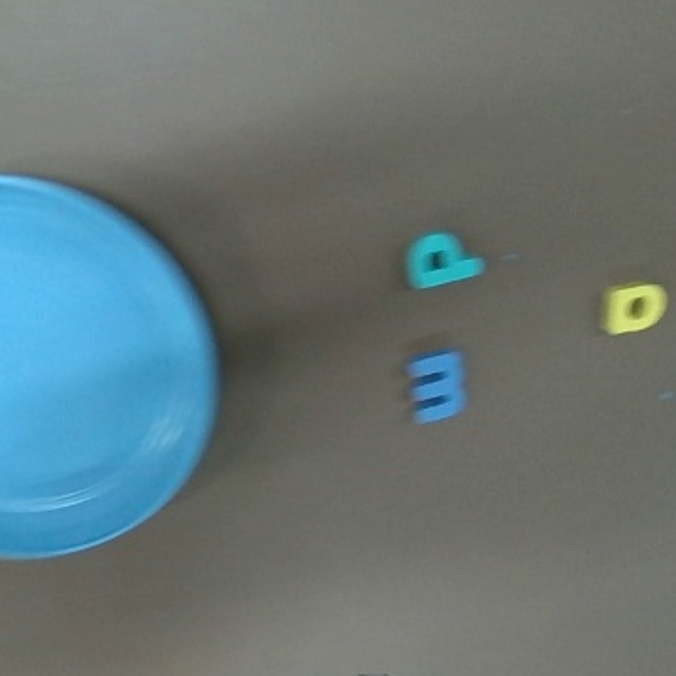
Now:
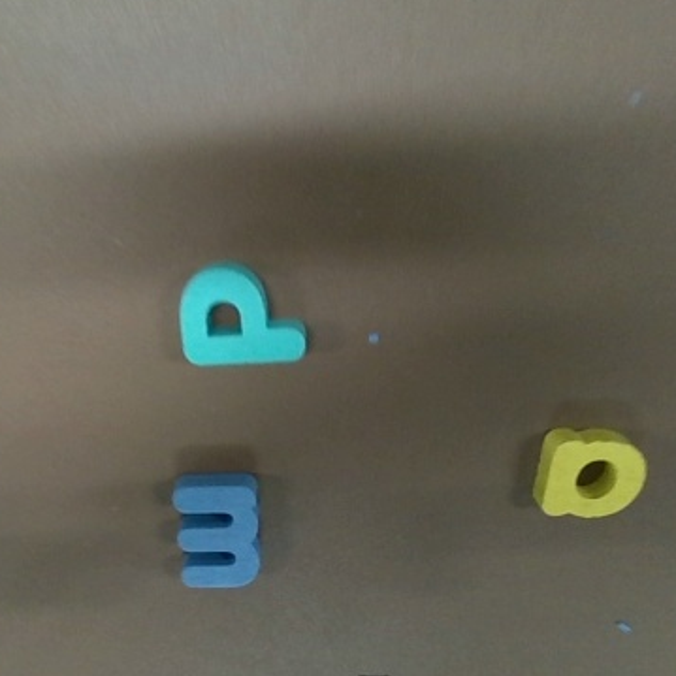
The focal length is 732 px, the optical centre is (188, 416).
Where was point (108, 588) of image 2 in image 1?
[373, 435]
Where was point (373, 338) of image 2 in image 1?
[515, 255]
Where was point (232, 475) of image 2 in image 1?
[445, 348]
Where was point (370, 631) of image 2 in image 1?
[525, 429]
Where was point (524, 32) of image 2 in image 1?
[574, 90]
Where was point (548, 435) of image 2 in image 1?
[605, 290]
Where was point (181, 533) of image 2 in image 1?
[419, 387]
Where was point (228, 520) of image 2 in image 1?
[443, 375]
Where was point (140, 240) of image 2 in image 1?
[389, 225]
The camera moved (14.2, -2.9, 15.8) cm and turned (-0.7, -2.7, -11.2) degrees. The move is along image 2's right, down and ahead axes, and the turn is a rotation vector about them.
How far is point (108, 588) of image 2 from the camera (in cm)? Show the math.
Match in image 1: (373, 435)
Lens distortion: small
Corrected for the turn = (373, 435) rotated by (0.7, 2.7, 11.2) degrees = (403, 466)
Shift in x = 403 - 108 = 295 px
Pixels from centre = 403 - 188 = 215 px
Depth = (focal length * move right - pixels from centre * move ahead) / shift = (732 * 14.2 - 215 * 15.8) / 295 = (10394.4 - 3397) / 295 = 6997.4 / 295 = 23.7 cm
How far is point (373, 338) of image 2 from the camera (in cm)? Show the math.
Match in image 1: (515, 255)
Lens distortion: small
Corrected for the turn = (515, 255) rotated by (0.7, 2.7, 11.2) degrees = (585, 314)
Shift in x = 585 - 373 = 212 px
Pixels from centre = 585 - 188 = 397 px
Depth = (focal length * move right - pixels from centre * move ahead) / shift = (732 * 14.2 - 397 * 15.8) / 212 = (10394.4 - 6272.6) / 212 = 4121.8 / 212 = 19.4 cm
